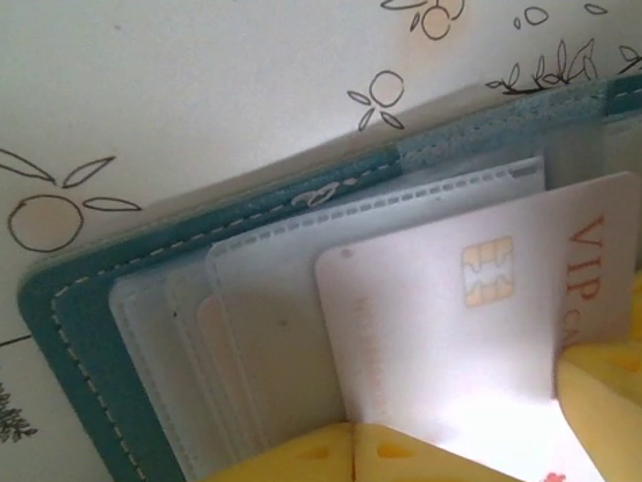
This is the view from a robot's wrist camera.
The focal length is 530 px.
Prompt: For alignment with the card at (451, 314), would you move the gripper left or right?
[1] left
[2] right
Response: 2

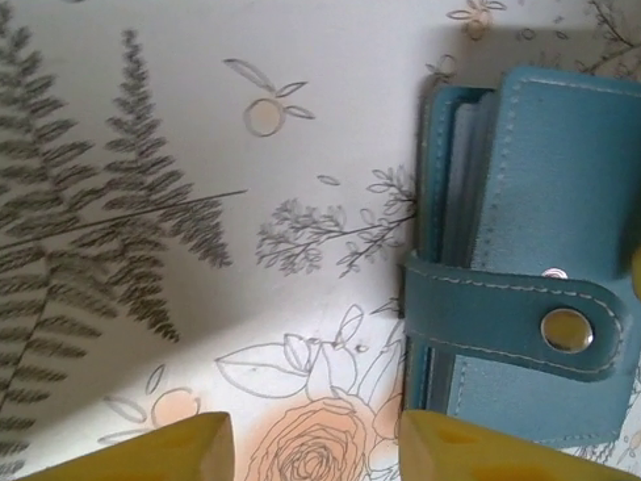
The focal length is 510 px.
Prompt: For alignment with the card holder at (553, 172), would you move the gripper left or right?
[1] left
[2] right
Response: 2

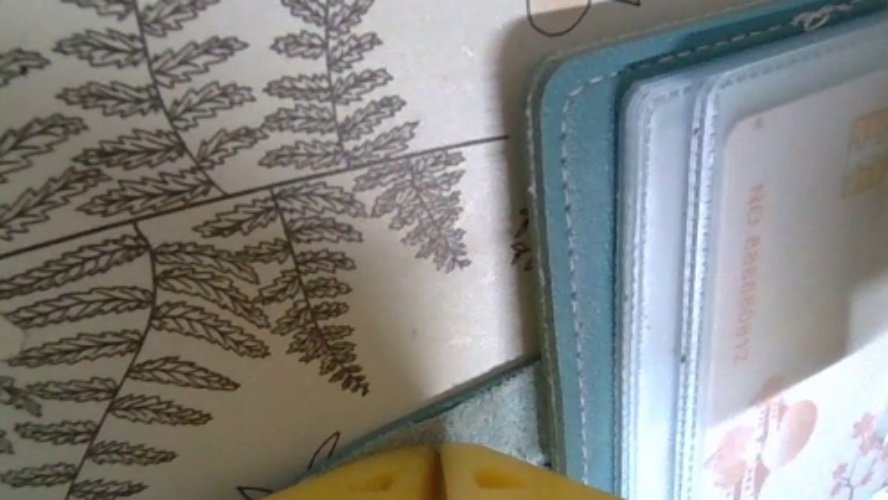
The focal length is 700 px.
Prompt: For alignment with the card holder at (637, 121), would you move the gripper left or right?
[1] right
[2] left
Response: 1

